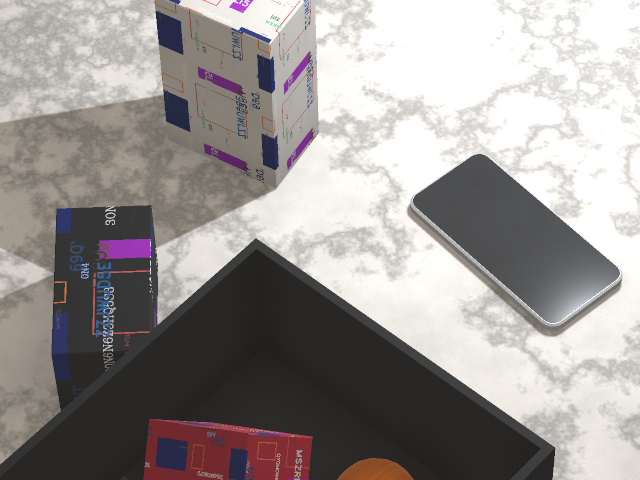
In camera coordinates, the spot at pixel (247, 252) has a depth of 6.0 feet.
The z-distance from the camera to the phone at pixel (516, 241) is 6.5 feet.
Measured from the camera, the box at pixel (100, 291) is 6.1 feet away.
The camera sees the spot at pixel (168, 182) at a depth of 6.6 feet.
